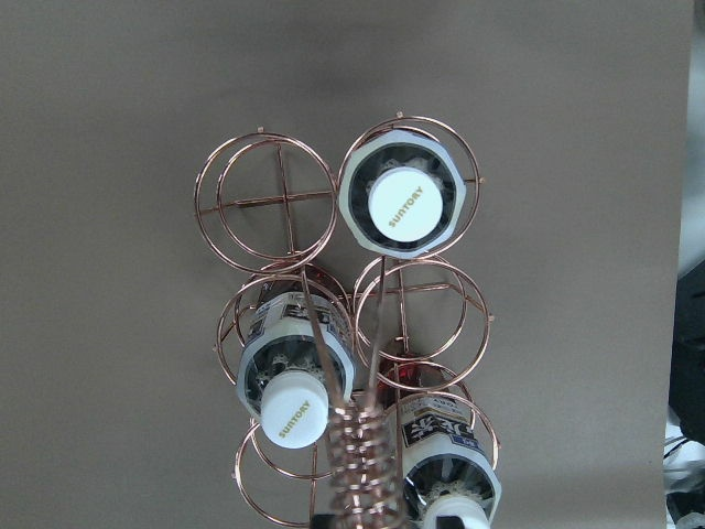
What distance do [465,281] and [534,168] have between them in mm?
109

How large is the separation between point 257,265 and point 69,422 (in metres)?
0.219

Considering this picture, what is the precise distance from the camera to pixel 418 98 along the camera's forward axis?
1.343 feet

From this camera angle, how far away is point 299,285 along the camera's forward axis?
14.05 inches

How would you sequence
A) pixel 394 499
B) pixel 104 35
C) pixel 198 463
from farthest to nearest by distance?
pixel 198 463, pixel 104 35, pixel 394 499

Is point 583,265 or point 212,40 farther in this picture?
point 583,265

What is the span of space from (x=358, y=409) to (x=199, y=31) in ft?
1.065

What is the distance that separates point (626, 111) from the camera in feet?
1.357

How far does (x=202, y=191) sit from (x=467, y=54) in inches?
9.40

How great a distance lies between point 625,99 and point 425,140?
0.267m

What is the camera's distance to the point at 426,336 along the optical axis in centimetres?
44.2

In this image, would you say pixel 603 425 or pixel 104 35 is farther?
pixel 603 425

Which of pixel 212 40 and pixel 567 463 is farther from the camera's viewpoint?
pixel 567 463

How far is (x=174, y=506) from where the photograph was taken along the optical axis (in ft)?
1.522

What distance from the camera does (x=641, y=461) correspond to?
46.4 cm

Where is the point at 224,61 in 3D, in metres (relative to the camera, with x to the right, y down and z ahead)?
(-0.101, -0.162, 0.402)

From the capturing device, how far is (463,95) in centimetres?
41.0

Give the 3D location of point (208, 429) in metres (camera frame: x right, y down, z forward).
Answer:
(-0.127, 0.142, 0.452)

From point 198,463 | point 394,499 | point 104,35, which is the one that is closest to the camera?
point 394,499

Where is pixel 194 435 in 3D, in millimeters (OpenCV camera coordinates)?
(-140, 149, 453)

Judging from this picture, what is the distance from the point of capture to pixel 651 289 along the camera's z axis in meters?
0.438

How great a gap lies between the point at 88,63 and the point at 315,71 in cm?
17.8

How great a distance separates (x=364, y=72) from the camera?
0.405m
